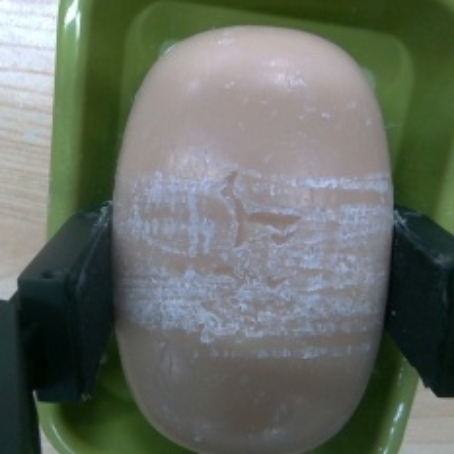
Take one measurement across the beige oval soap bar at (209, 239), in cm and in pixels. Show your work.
True size ≈ 5.1 cm
Opposite edges: (113, 239), (388, 239)
Apparent size = 388 − 113 = 275 px
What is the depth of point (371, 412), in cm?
10.8
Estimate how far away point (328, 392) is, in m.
0.077
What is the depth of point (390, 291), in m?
0.085
